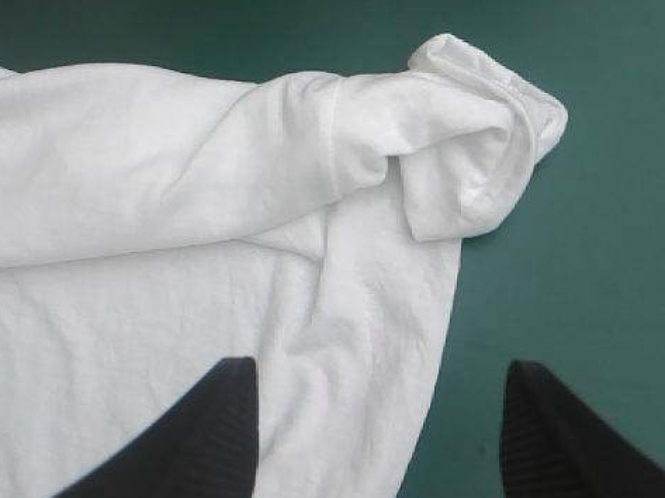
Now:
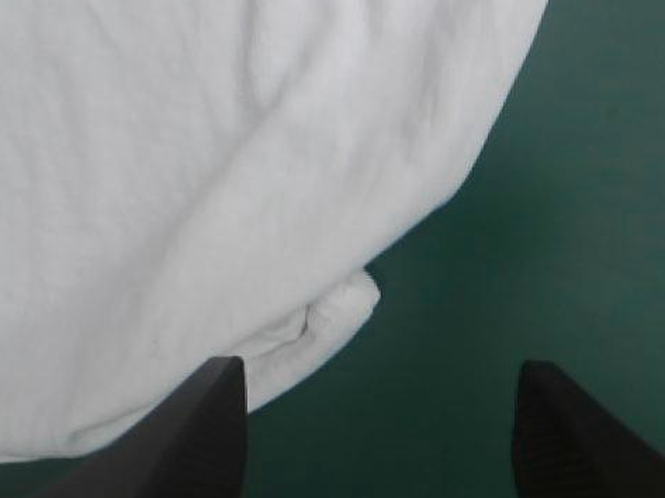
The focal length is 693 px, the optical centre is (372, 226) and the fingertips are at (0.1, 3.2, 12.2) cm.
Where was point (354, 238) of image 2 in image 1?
out of view
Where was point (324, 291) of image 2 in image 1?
out of view
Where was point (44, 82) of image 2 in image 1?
[112, 437]
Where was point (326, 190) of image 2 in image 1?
out of view
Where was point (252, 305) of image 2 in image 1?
out of view
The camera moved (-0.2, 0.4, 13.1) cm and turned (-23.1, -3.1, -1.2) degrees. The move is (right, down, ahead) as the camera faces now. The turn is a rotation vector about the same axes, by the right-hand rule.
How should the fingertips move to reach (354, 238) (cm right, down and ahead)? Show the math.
In image 1: out of view, so can't triangulate
Estimated depth ≈ 22.4 cm
Right of the camera = (x − centre x) × depth / focal length = (354 − 372) × 22.4 / 693 = -0.6 cm
Down from the camera = (y − centre y) × depth / focal length = (238 − 226) × 22.4 / 693 = 0.4 cm
Offset = (right, down, depth) − fingertips = (-0.6, 0.4, 22.4) − (0.1, 3.2, 12.2) = (-0.7, -2.8, 10.2) cm
Between the fingers? no
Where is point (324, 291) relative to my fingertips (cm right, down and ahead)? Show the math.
In image 1: out of view, so can't triangulate
Estimated depth ≈ 22.8 cm
Right of the camera = (x − centre x) × depth / focal length = (324 − 372) × 22.8 / 693 = -1.6 cm
Down from the camera = (y − centre y) × depth / focal length = (291 − 226) × 22.8 / 693 = 2.1 cm
Offset = (right, down, depth) − fingertips = (-1.6, 2.1, 22.8) − (0.1, 3.2, 12.2) = (-1.7, -1.1, 10.6) cm
Between the fingers? no
